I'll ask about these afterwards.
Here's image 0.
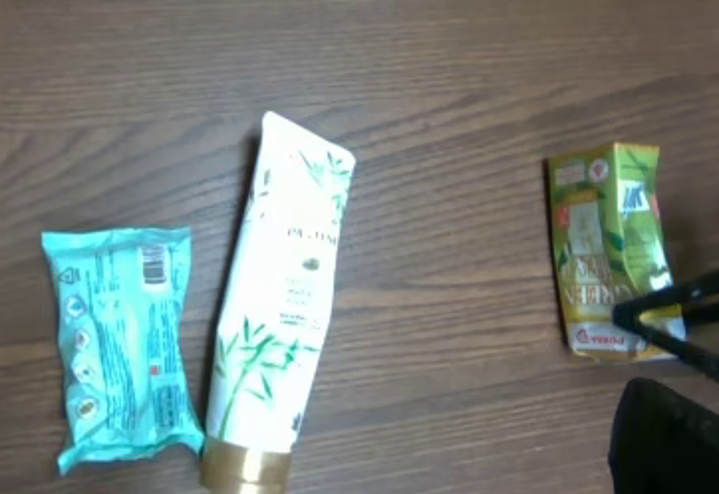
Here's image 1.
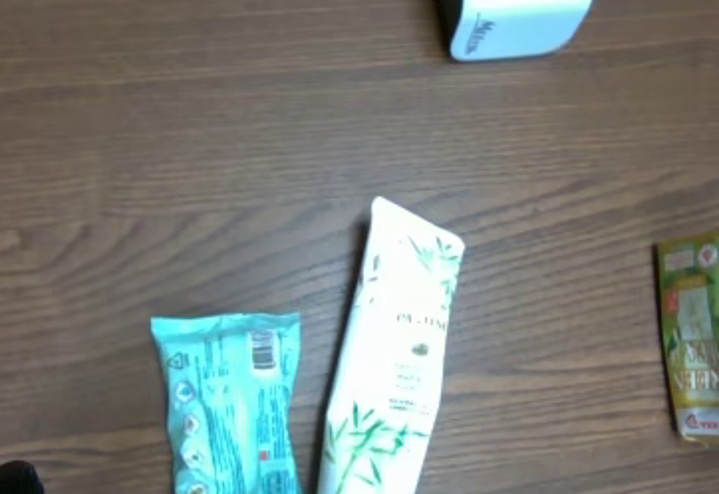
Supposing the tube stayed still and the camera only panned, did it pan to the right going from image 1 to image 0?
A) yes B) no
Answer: A
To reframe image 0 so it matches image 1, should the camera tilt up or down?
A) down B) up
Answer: B
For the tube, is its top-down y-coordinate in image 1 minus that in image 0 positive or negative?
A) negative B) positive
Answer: B
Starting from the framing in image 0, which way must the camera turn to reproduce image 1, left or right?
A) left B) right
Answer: A
